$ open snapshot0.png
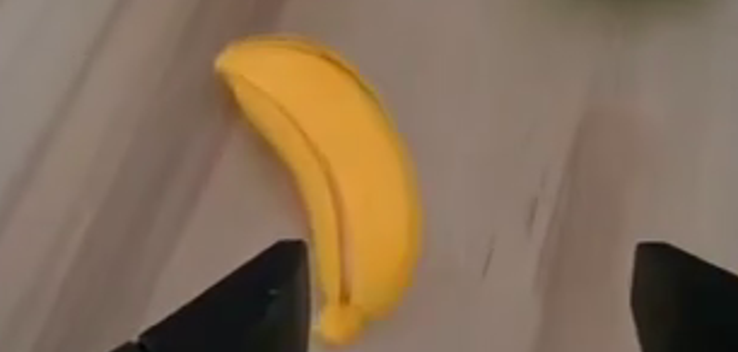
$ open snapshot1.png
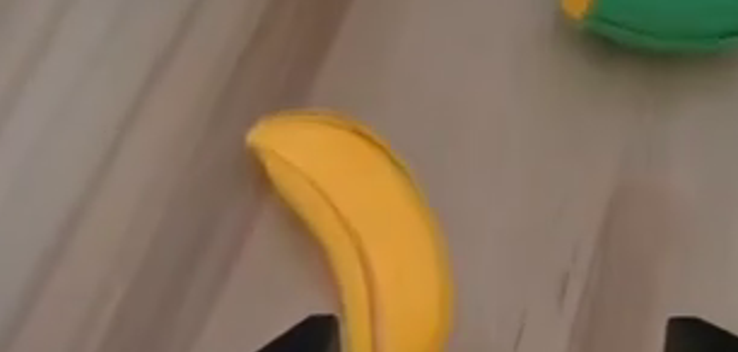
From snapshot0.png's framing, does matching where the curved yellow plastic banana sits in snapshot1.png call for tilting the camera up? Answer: yes
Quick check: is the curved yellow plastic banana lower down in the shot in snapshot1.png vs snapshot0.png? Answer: yes
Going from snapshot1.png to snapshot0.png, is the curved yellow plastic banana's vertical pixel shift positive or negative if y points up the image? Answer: positive
